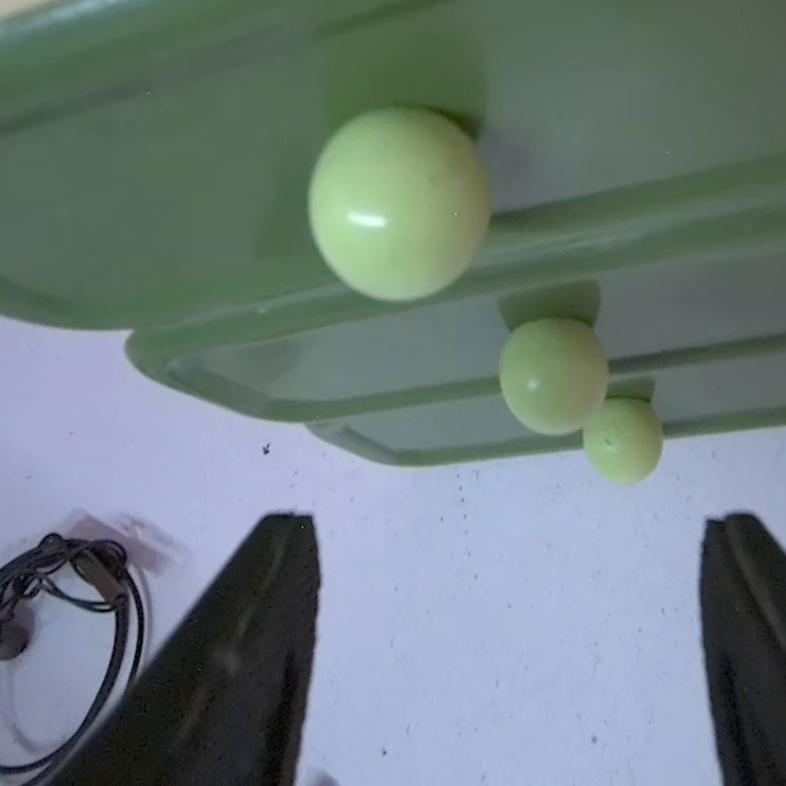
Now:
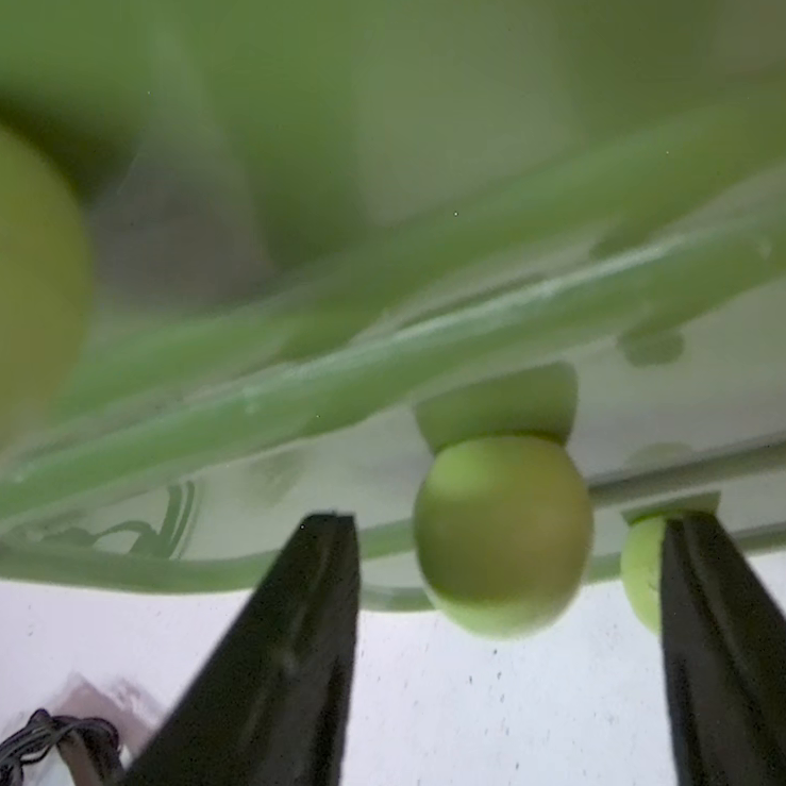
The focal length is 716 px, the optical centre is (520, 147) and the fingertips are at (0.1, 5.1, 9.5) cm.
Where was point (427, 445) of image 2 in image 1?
[504, 320]
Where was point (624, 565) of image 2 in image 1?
[587, 440]
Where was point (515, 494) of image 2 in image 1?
[567, 371]
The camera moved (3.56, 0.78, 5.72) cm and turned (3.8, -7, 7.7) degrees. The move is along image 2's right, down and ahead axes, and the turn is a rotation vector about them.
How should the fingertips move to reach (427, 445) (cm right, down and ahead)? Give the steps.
In image 1: (504, 320)
Lens distortion: small
Without the rotation = (504, 320) rotated by (-3.8, 7, -7.7) degrees = (619, 367)
Shift in x = 619 - 427 = 192 px
Pixels from centre = 619 - 520 = 99 px
Depth = (focal length · move right - pixels from centre · move ahead) / shift = (716 · 3.56 - 99 · 5.72) / 192 = (2548.96 - 566.28) / 192 = 1982.68 / 192 = 10.3 cm
Right of the camera ≈ -1.3 cm
Down from the camera ≈ 4.0 cm
Offset = (right, down, depth) - fingertips = (-1.3, 4.0, 10.3) - (0.1, 5.1, 9.5) = (-1.4, -1.1, 0.8) cm
Would closing now pinch that exact spot? maybe
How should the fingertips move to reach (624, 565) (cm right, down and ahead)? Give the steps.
In image 1: (587, 440)
Lens distortion: small
Without the rotation = (587, 440) rotated by (-3.8, 7, -7.7) degrees = (724, 486)
Shift in x = 724 - 624 = 100 px
Pixels from centre = 724 - 520 = 204 px
Depth = (focal length · move right - pixels from centre · move ahead) / shift = (716 · 3.56 - 204 · 5.72) / 100 = (2548.96 - 1166.88) / 100 = 1382.08 / 100 = 13.8 cm
Right of the camera ≈ 2.0 cm
Down from the camera ≈ 7.5 cm
Offset = (right, down, depth) - fingertips = (2.0, 7.5, 13.8) - (0.1, 5.1, 9.5) = (1.9, 2.4, 4.3) cm
Would closing now pinch that exact spot? no
